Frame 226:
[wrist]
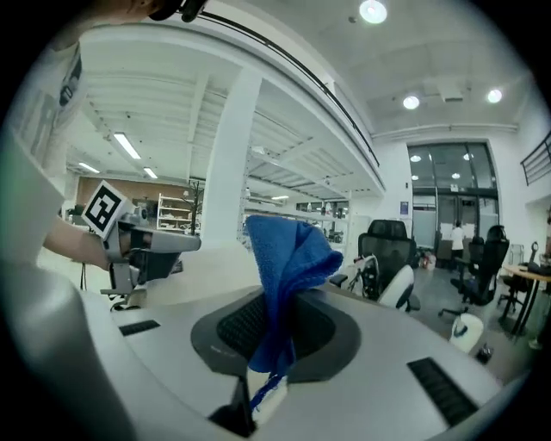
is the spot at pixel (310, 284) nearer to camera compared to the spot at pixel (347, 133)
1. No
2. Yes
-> 2
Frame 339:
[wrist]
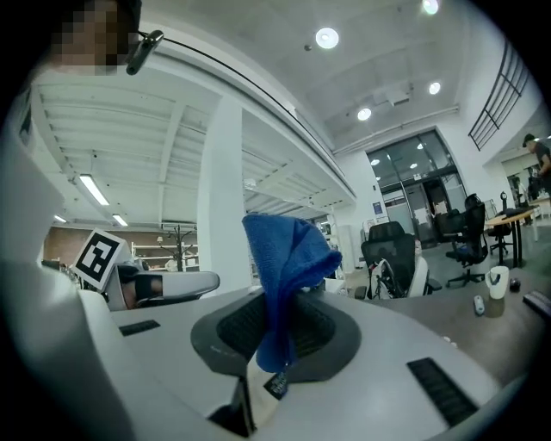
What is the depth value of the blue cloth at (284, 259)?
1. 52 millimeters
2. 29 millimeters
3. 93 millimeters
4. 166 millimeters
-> 3
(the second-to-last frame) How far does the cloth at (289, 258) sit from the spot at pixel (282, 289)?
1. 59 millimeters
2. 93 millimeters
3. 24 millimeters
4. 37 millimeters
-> 3
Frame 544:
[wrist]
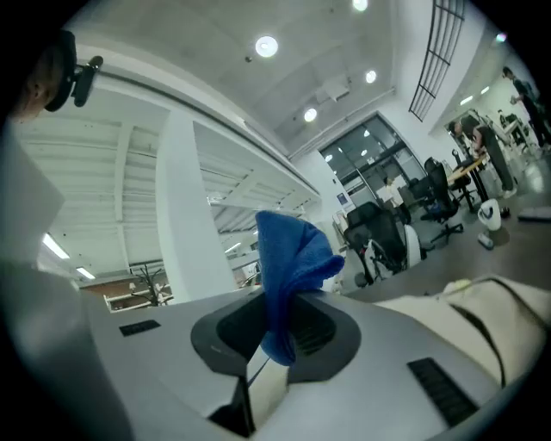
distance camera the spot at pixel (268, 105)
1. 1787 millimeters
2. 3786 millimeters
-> 2
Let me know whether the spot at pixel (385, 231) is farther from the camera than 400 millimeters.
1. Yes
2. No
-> 1
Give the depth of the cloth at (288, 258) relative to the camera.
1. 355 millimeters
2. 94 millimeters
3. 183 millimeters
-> 2
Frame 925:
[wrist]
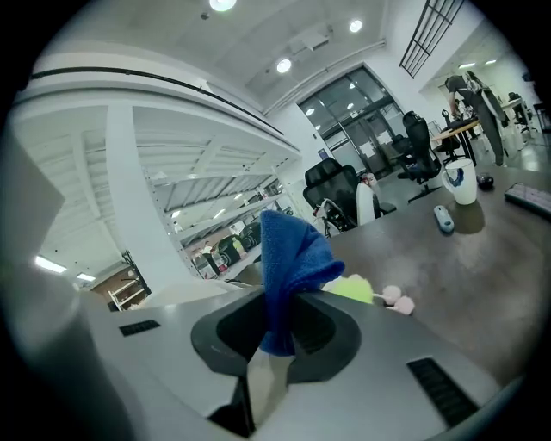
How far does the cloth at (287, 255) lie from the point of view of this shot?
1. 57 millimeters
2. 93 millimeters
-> 2
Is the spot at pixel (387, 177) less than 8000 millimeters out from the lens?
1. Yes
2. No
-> 1
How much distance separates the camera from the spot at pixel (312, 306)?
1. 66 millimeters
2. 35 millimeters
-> 1
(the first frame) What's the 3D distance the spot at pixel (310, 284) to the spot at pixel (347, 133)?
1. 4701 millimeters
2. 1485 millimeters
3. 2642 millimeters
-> 3
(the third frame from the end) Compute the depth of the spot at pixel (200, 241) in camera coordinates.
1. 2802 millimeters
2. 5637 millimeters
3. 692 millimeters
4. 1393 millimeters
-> 3
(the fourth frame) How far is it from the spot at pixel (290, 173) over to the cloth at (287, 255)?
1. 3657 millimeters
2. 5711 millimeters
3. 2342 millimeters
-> 2
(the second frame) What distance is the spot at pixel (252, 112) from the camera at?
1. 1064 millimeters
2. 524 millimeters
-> 1
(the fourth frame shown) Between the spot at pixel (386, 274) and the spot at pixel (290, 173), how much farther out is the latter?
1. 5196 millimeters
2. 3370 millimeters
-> 1
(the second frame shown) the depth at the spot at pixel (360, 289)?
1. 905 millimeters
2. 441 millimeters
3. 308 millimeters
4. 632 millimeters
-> 1
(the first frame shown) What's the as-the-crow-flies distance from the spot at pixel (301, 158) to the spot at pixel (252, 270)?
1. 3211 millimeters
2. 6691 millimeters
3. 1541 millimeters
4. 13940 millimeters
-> 1
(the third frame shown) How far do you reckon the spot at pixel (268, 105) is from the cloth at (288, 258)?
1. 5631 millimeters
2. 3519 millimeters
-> 1
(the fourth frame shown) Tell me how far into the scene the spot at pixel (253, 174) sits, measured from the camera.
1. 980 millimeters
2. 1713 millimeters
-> 2
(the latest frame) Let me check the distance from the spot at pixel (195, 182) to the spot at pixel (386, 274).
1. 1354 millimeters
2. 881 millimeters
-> 1
